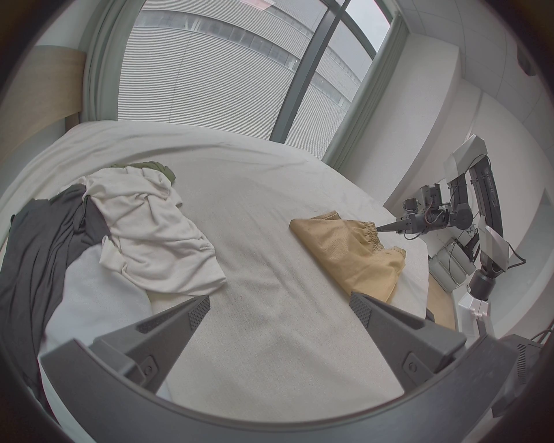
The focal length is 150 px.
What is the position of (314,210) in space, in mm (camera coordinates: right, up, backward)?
(114, 34, -443)

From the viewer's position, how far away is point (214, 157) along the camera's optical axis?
473mm

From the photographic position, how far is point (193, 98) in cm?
77.8

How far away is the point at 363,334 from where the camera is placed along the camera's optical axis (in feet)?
0.61

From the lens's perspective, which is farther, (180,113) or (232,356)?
(180,113)

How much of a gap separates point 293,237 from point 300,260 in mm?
59

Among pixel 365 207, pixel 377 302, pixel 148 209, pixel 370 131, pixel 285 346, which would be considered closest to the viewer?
pixel 377 302

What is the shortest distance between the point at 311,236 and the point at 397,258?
215 millimetres

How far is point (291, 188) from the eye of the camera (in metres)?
0.51

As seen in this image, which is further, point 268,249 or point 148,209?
point 268,249

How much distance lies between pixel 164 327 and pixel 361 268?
283mm

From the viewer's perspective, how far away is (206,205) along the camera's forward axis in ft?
0.94

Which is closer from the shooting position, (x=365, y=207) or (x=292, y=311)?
(x=292, y=311)

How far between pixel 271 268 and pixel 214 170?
0.33m

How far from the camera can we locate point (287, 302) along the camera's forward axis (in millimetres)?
200

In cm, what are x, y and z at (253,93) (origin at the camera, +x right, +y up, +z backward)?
(-18.6, 105.0, -97.6)

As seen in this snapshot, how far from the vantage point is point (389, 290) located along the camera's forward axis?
8.19 inches

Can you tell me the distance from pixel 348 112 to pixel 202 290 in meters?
2.04

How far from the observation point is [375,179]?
1663 mm

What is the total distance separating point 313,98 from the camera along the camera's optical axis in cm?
116.7

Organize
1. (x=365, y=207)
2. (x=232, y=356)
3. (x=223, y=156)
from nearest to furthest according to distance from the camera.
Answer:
(x=232, y=356)
(x=223, y=156)
(x=365, y=207)

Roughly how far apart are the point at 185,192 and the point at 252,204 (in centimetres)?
15.3

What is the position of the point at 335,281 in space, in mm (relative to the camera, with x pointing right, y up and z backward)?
(112, -114, -261)
